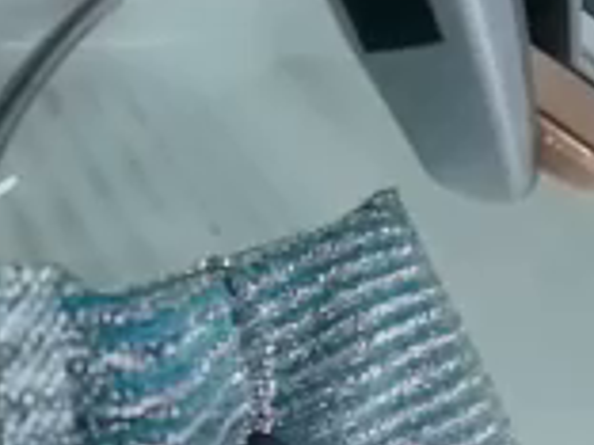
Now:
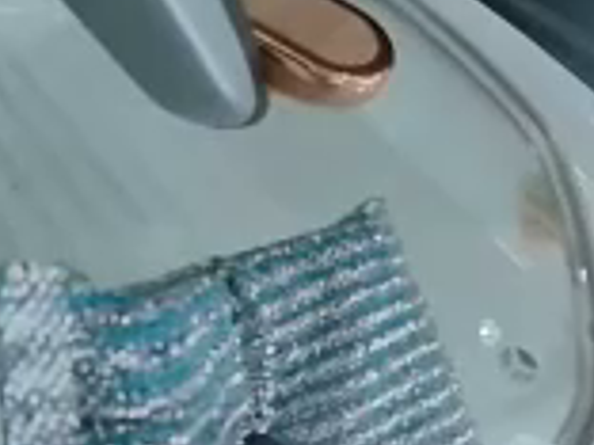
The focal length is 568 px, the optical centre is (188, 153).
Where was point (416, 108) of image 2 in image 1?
hidden
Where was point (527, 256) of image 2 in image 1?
out of view
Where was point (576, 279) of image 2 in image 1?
out of view
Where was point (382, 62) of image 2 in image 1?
out of view
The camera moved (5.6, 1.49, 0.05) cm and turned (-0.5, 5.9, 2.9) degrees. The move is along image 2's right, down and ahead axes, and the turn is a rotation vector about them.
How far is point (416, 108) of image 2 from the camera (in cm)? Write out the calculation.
Same point in image 1: hidden, so can't triangulate
Depth ≈ 24.4 cm
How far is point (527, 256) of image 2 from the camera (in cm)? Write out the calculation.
Same point in image 1: out of view, so can't triangulate
Depth ≈ 20.1 cm
